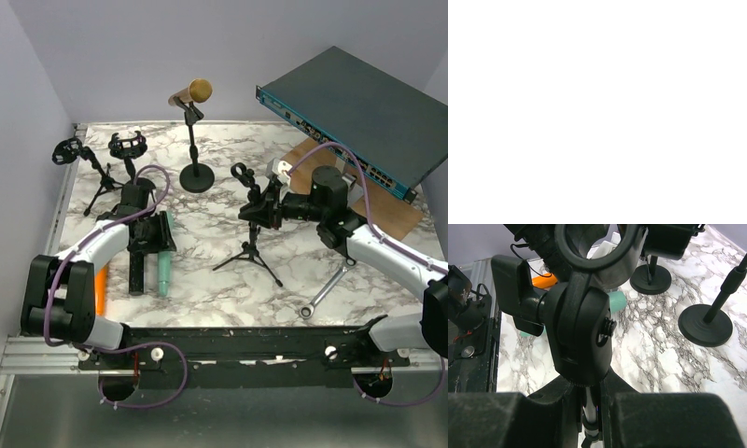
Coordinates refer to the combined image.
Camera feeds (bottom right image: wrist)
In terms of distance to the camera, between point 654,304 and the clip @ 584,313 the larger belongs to point 654,304.
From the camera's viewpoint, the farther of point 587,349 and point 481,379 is point 481,379.
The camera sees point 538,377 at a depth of 0.38 metres.
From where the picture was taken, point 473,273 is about 0.59 metres away.
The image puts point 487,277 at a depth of 0.58 metres.
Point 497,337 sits 0.45 metres from the camera.
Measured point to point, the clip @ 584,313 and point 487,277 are 0.65 metres apart.
